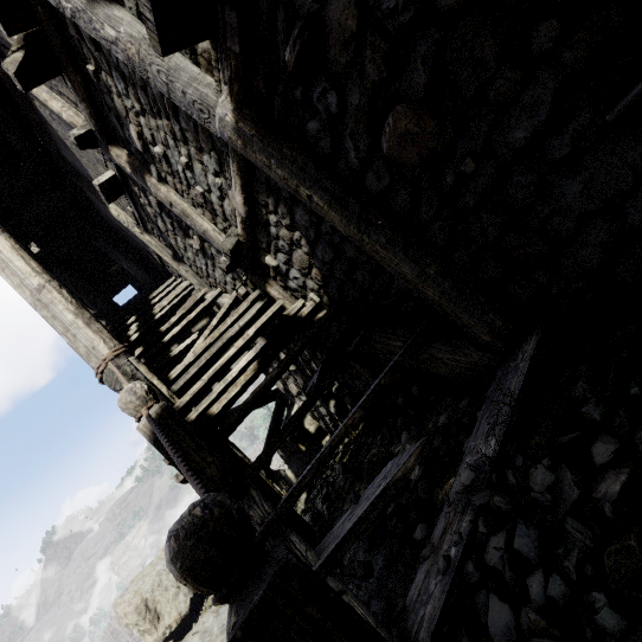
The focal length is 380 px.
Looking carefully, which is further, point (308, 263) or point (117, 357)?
point (117, 357)

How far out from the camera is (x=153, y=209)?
6.40 metres

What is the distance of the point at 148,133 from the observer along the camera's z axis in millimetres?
4472

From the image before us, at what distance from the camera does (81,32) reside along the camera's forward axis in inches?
149

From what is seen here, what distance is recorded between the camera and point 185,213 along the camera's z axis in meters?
5.25

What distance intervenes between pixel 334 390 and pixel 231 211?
3.43 m

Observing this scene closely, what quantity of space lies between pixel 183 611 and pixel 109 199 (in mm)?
9379

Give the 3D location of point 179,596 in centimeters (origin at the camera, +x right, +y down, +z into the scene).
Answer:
(-342, 660, 959)

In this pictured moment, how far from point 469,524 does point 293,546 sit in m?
1.13

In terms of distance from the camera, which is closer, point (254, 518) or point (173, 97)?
point (254, 518)

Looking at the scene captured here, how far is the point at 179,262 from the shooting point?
7655 millimetres

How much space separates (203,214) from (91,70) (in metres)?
1.94

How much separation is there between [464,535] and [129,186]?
22.6 feet

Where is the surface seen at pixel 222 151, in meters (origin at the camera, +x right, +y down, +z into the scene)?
(-0.93, -1.61, 3.49)

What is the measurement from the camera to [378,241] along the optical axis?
8.72 ft

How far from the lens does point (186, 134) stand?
376 cm

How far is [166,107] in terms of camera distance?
351 centimetres

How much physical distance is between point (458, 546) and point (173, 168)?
484 centimetres

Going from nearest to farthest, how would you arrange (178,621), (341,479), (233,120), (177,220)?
(233,120), (341,479), (177,220), (178,621)

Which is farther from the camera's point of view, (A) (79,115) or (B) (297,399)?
(B) (297,399)

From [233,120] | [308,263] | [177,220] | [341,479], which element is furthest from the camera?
[177,220]

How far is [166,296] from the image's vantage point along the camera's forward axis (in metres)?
8.98

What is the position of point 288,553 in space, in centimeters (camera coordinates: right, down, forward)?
(-11, 75, 128)
